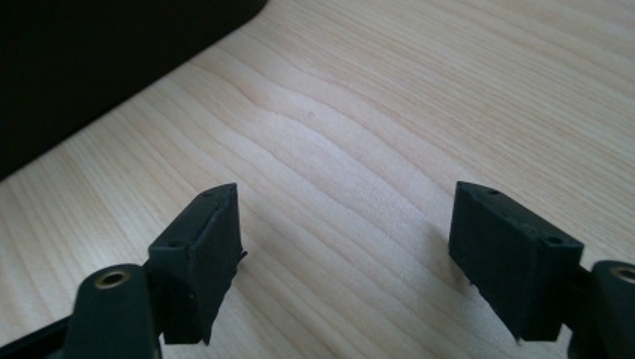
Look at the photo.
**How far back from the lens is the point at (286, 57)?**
6.1 in

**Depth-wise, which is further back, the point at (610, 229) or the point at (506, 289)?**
the point at (610, 229)

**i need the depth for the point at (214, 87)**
5.8 in

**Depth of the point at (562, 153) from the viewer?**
4.8 in

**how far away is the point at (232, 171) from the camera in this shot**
4.9 in

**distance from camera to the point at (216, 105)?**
5.5 in

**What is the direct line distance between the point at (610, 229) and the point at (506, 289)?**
2.7 in

